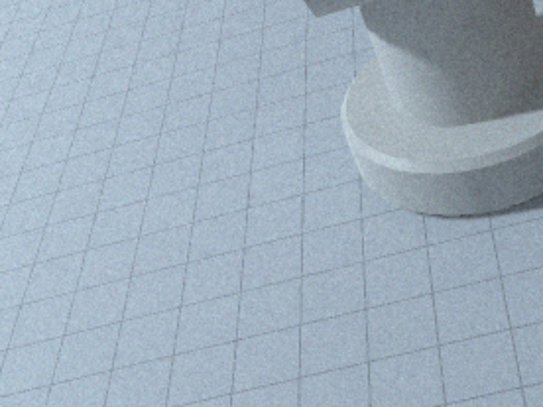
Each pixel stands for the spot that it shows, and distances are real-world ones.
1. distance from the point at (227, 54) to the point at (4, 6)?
That's roughly 11.0 inches.
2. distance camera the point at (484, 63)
19.8 inches from the camera.
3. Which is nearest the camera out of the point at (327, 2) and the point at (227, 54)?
Pretty sure it's the point at (327, 2).
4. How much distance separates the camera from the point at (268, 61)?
Around 27.7 inches.
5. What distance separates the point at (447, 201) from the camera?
About 20.5 inches from the camera.
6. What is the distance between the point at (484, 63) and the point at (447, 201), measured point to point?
Around 2.7 inches.
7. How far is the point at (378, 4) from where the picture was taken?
Approximately 19.5 inches.
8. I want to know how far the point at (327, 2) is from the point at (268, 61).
That's roughly 8.9 inches.
